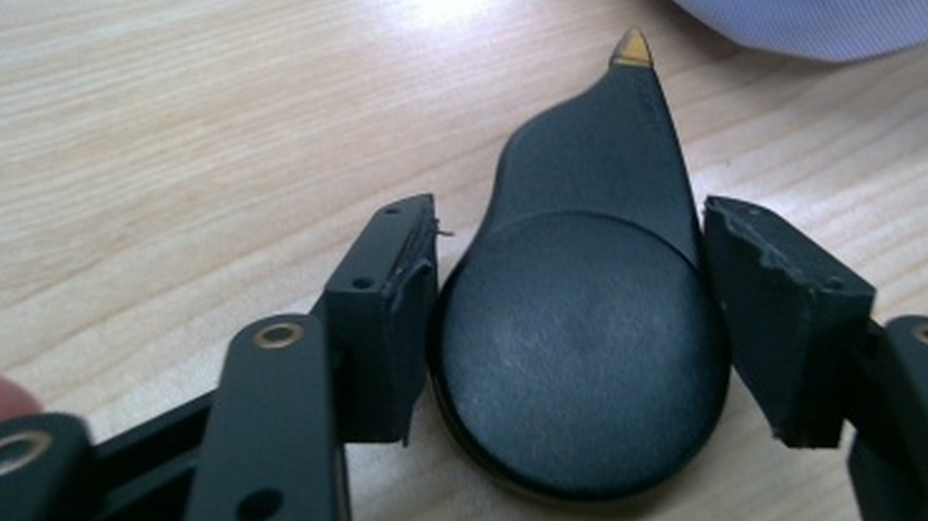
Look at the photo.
Prompt: Jaw opening for the black teardrop-shaped correction tape?
Response: 1.7 inches

Prompt: Determine the length of the black teardrop-shaped correction tape.
Response: 2.5 inches

